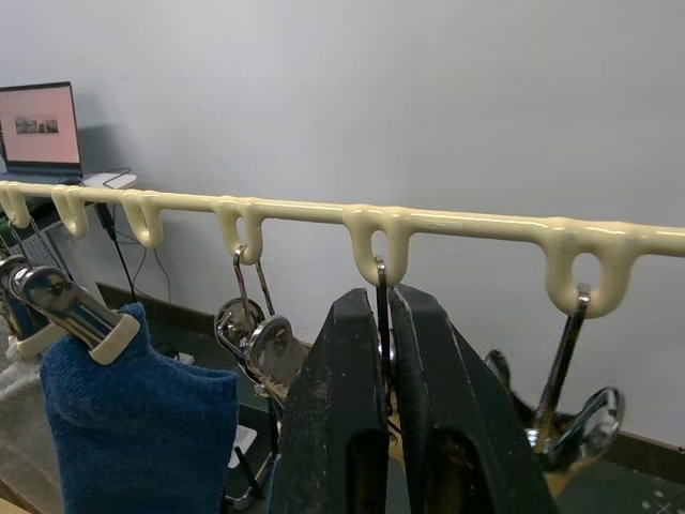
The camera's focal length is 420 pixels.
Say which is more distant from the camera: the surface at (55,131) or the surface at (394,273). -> The surface at (55,131).
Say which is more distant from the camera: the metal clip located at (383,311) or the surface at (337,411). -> The metal clip located at (383,311).
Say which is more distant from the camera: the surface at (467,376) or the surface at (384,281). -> The surface at (384,281).
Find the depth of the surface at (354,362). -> About 69 mm.
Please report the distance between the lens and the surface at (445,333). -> About 76 mm.
